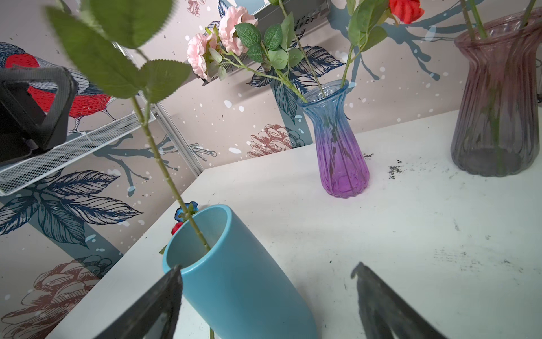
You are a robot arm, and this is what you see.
Moving the red rose @ column 407, row 14 which way, left or right, would make it more off-centre in the picture?
=> right
Seen from the camera, does reaching the blue vase @ column 240, row 291 from its right put the hand between the red rose @ column 407, row 14 and the blue vase @ column 240, row 291?
=> yes
Suppose the blue vase @ column 240, row 291 stays put and the purple vase @ column 341, row 163 is blown away from it. Would the purple vase @ column 341, row 163 drift to the right in the photo?
=> yes
If the rule is 'grab the purple vase @ column 341, row 163 unless it is closer to the camera than the red rose @ column 407, row 14', should the purple vase @ column 341, row 163 be grabbed?
=> yes
